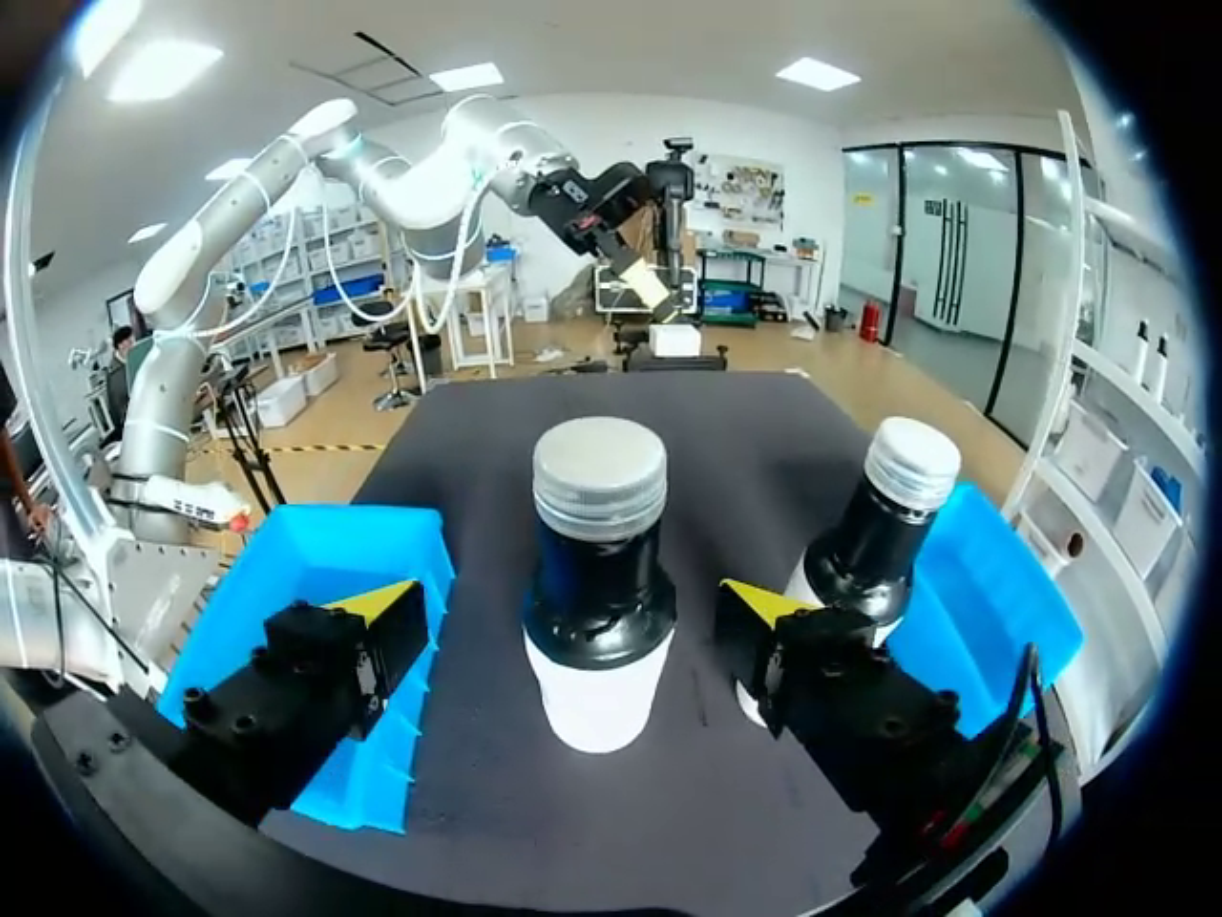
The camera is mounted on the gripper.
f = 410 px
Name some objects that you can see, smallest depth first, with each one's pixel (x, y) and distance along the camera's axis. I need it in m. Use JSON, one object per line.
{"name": "black and white bottle", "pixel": [600, 612], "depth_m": 0.126}
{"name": "black and white bottle", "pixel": [863, 564], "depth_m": 0.131}
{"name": "white box", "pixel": [283, 400], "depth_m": 2.149}
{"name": "black office chair", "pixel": [392, 339], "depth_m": 2.231}
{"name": "white box", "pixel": [665, 341], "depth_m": 2.397}
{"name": "white box", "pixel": [321, 377], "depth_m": 2.572}
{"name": "red fire extinguisher", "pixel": [871, 316], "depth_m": 3.305}
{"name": "white box", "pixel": [363, 245], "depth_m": 3.562}
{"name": "blue plastic bin", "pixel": [367, 285], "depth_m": 3.656}
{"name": "white box", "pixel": [535, 310], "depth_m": 3.785}

